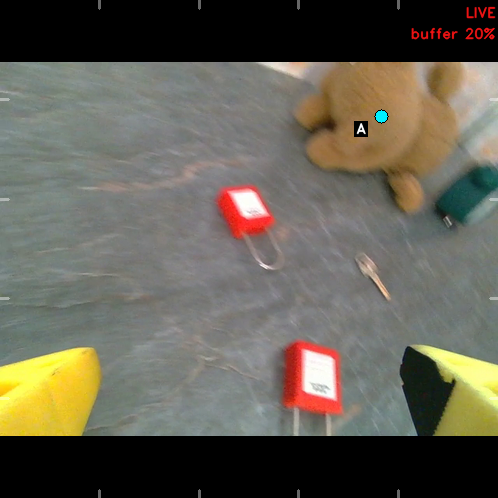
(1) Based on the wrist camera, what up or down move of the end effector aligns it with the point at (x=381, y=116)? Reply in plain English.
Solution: Shift 0.058 meters up to line up.
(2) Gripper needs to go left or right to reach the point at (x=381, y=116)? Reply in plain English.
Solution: Right, that's it.
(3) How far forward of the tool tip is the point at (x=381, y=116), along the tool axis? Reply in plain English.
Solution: 0.302 meters in the pointing direction.
